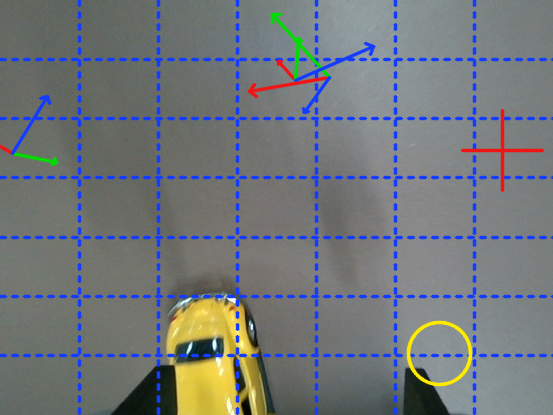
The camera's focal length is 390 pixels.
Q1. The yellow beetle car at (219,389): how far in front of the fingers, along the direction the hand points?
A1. 2.5 cm

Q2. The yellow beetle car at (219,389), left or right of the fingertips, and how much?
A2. left: 3.8 cm

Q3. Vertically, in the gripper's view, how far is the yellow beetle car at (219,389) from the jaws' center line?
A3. down: 1.9 cm

